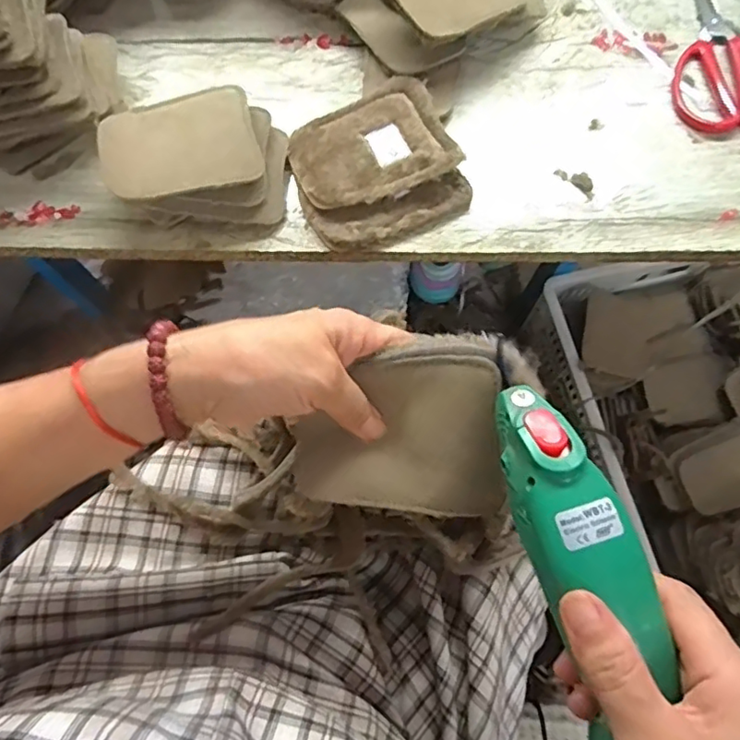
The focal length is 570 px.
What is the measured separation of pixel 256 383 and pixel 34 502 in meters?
0.138

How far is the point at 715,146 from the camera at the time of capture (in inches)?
19.27

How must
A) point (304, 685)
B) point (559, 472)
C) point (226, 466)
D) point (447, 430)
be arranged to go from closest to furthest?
1. point (559, 472)
2. point (447, 430)
3. point (304, 685)
4. point (226, 466)

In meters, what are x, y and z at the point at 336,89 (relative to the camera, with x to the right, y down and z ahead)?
(-0.030, -0.251, 0.512)

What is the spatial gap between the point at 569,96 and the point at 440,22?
0.452 ft

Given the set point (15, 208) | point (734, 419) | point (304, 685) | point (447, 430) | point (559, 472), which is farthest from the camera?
point (734, 419)

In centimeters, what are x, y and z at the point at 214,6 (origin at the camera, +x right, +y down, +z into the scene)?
(-14.8, -34.5, 54.4)

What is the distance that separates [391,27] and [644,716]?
524 millimetres

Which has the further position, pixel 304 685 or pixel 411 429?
pixel 304 685

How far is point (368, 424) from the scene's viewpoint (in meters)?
0.306

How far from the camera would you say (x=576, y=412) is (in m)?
0.834

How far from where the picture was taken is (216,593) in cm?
37.5

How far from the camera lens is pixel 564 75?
0.517m

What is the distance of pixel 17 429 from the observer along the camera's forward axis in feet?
0.854

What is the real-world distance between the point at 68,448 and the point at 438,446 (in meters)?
0.182

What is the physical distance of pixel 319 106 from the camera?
50.6cm

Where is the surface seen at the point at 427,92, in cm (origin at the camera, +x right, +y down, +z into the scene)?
(4.8, -22.8, 47.2)

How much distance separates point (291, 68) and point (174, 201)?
0.618 ft

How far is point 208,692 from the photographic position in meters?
0.287

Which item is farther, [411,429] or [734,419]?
[734,419]

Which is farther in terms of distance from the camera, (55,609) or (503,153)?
(503,153)

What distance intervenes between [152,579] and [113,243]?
10.40 inches

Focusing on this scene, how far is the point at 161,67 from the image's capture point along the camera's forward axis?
0.519 metres
